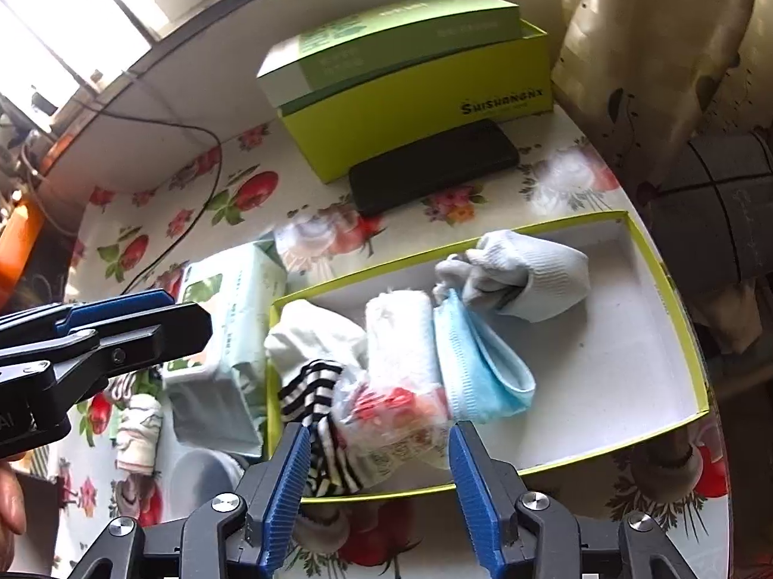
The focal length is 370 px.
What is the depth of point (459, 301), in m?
0.223
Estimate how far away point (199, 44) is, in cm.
32.7
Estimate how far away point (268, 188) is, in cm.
40.7
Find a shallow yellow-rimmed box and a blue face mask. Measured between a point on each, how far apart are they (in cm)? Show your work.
Shallow yellow-rimmed box: at (617, 368), depth ≈ 20.4 cm
Blue face mask: at (488, 382), depth ≈ 20.1 cm
Gap in the image plane ≈ 9.5 cm
Depth gap = 20.4 − 20.1 = 0.3 cm
Distance = √(gap in the image plane² + depth gap²) = √(9.5² + 0.3²) = 9.5 cm
